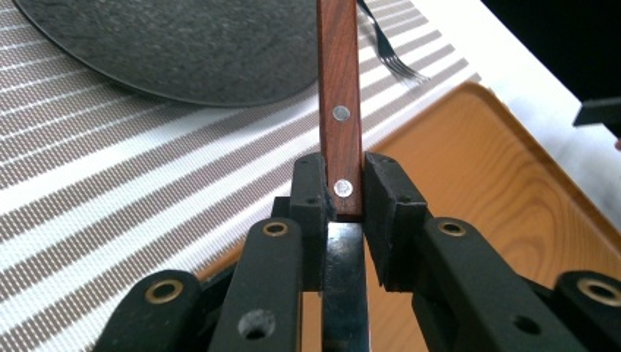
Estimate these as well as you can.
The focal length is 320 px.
Which one's further back, the spot at pixel <393, 175> or the spot at pixel <163, 107>?
Answer:
The spot at pixel <163, 107>
Judge whether the spot at pixel <415, 47> lies more than 0.7 metres away from the camera. (yes/no)
Answer:
No
What's the additional depth of the spot at pixel <372, 301> compared with the spot at pixel <406, 242>?
Answer:
0.107 metres
Is the spot at pixel <303, 198> or is the spot at pixel <268, 60> the farther one from the camera?
Answer:
The spot at pixel <268, 60>
